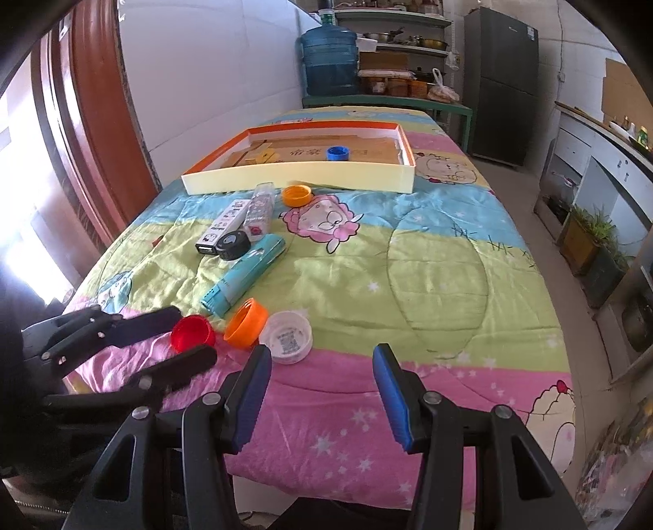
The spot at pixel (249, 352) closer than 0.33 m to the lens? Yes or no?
Yes
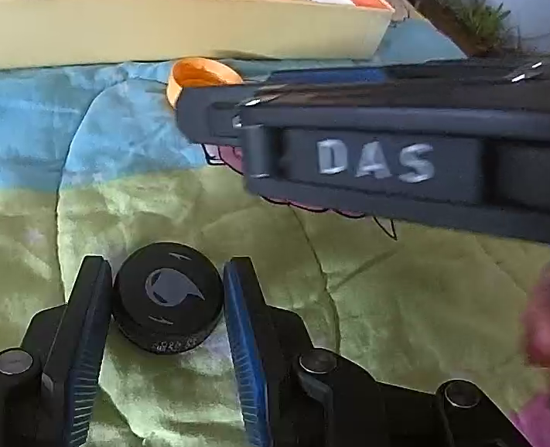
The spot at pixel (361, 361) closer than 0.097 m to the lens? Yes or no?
No
